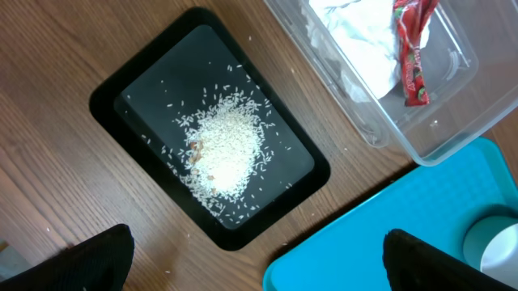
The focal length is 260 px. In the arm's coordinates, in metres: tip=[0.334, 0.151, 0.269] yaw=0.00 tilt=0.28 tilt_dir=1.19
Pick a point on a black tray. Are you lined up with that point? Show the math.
Black tray: pixel (160, 77)
Where the gripper would land: (238, 133)
Error right in the image: about -0.102 m
Error up in the image: about 0.074 m
Image right, in the arm's axes = (cos(yaw), sin(yaw)) = (cos(0.00), sin(0.00)) = (1.000, 0.000)
Image up, in the arm's axes = (-sin(yaw), cos(yaw)) = (0.000, 1.000)
Move = error right * image right + error up * image up = -0.102 * (1.000, 0.000) + 0.074 * (0.000, 1.000) = (-0.102, 0.074) m
Target = tip + move = (0.334, 0.151) + (-0.102, 0.074) = (0.232, 0.225) m
Distance to move = sqrt((-0.102)^2 + 0.074^2) = 0.126 m
Lined up (within 0.02 m)? 0.126 >= 0.02, so no
